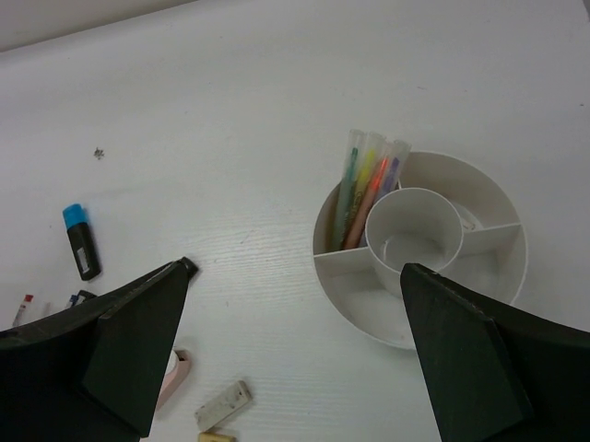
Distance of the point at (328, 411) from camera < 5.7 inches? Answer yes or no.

no

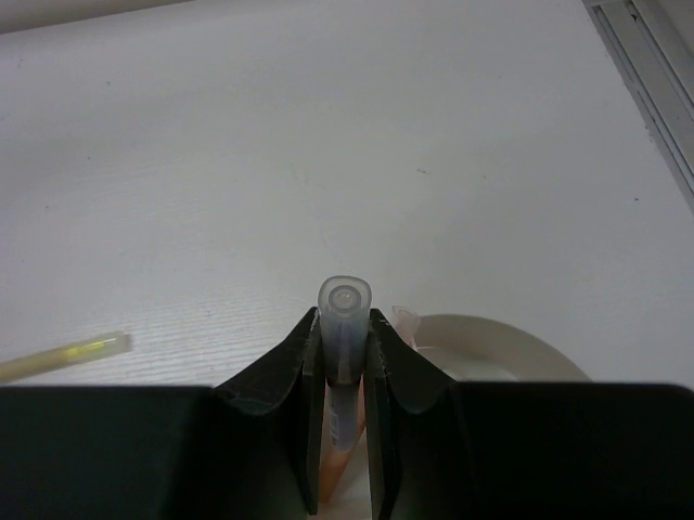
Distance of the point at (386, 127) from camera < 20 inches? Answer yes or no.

yes

